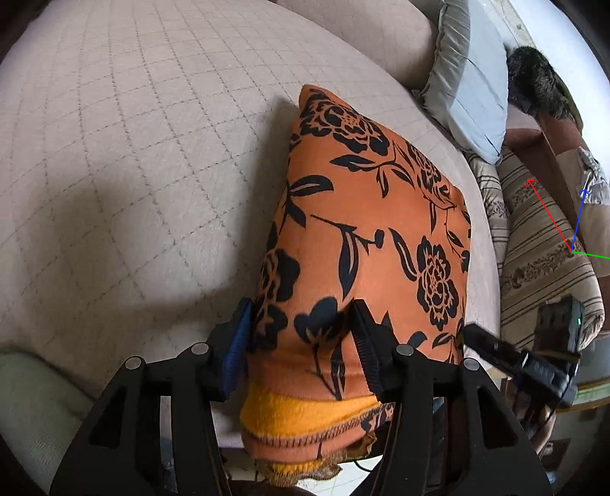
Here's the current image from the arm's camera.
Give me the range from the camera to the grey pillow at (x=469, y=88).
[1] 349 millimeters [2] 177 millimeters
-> 1
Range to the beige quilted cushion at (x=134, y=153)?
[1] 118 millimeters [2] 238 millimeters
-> 1
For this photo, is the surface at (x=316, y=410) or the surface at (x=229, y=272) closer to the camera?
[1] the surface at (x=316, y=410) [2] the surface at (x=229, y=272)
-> 1
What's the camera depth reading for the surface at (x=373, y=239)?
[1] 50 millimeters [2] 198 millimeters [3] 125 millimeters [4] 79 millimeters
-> 3
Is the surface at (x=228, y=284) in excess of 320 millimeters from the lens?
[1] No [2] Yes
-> 1
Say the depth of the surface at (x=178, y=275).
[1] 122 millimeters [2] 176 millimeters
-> 1
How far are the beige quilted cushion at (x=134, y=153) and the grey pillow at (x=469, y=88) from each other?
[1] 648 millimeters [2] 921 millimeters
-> 1
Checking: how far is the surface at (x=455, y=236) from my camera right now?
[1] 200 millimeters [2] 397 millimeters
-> 1
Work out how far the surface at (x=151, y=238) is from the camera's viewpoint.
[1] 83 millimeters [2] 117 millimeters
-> 2
